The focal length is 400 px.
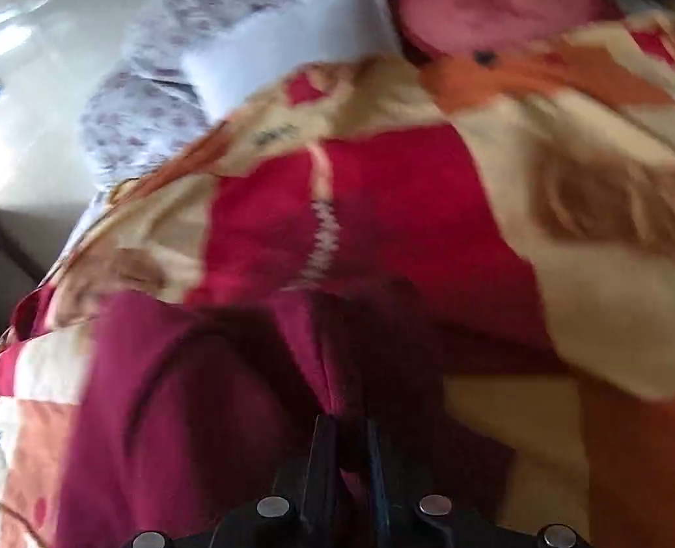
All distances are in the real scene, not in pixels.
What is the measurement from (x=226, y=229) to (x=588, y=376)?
1.094 ft

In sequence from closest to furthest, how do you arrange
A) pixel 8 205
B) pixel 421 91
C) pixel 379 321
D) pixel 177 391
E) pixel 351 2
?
pixel 177 391 → pixel 379 321 → pixel 421 91 → pixel 351 2 → pixel 8 205

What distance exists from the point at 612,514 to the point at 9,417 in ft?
1.904

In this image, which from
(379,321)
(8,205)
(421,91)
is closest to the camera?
(379,321)

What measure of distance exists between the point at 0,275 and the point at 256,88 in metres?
1.808

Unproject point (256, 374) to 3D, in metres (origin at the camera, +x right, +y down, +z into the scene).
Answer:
(-0.029, 0.036, 0.137)

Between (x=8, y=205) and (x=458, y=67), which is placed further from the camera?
(x=8, y=205)

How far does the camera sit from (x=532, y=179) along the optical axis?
0.251 m

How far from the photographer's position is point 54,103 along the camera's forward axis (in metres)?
1.027

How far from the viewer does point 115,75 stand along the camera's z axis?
78.4 cm

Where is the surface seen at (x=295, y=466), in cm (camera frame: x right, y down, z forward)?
(-1.1, 4.7, 8.9)

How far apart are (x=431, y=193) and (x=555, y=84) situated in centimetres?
18.1

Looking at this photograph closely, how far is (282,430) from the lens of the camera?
12.0 cm

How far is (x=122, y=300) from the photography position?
186mm

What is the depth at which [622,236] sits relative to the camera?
0.211 meters

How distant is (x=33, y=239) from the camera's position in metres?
1.457

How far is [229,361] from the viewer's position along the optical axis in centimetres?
14.0

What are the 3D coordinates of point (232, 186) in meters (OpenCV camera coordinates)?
(-0.111, -0.095, 0.406)

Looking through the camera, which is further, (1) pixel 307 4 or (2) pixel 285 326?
(1) pixel 307 4

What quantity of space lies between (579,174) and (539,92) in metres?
0.115

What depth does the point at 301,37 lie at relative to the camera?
59.7cm

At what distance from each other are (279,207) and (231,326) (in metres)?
0.228

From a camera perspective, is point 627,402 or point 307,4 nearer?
point 627,402
